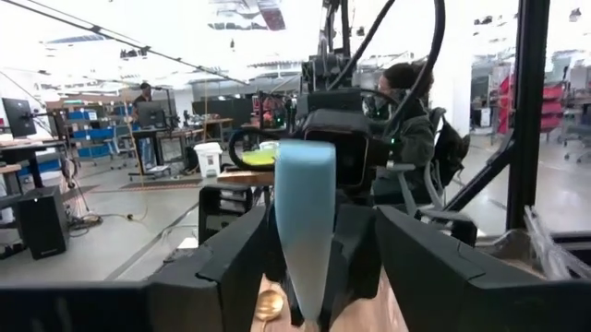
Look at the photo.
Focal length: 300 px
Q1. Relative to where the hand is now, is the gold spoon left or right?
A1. left

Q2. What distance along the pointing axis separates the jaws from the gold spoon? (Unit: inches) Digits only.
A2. 11.6

